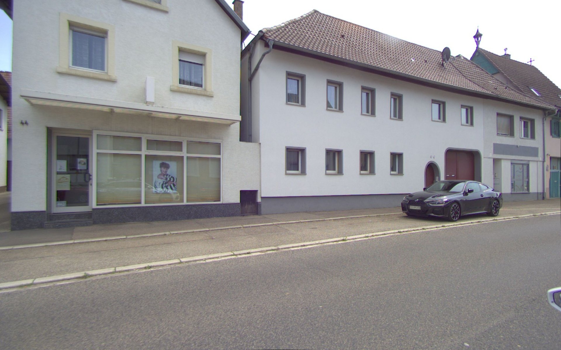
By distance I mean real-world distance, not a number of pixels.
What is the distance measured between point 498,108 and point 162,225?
66.4ft

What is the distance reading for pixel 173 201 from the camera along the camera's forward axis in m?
9.05

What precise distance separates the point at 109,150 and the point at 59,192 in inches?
104

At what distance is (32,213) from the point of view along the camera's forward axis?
7.32 m

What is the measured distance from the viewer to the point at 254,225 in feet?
27.9

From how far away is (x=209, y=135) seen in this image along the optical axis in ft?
31.6

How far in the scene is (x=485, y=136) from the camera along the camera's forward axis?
17.3 meters

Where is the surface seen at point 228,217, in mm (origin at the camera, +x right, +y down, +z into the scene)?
(-1784, 1269, 9465)

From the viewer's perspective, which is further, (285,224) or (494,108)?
(494,108)

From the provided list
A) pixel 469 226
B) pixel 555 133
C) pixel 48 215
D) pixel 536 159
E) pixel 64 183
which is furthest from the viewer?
pixel 555 133

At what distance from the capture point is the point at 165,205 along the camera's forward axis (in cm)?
888

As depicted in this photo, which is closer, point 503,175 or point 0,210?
point 0,210

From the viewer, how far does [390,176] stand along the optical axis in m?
13.8

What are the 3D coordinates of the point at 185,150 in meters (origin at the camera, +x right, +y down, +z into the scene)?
(-3.15, -0.85, 9.37)

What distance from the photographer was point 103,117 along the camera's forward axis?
8.09 m

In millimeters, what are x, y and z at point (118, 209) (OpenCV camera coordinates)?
(-4710, 889, 8241)

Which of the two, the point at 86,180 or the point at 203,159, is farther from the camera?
the point at 203,159

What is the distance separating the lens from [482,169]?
1715 cm

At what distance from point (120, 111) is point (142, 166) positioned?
1627 mm

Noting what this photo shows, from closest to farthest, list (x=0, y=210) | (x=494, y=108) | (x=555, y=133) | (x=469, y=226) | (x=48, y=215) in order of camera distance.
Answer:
(x=48, y=215)
(x=469, y=226)
(x=0, y=210)
(x=494, y=108)
(x=555, y=133)

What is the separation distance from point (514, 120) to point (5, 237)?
25.0 metres

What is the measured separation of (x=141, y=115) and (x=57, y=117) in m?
2.01

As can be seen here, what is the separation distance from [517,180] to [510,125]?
3549mm
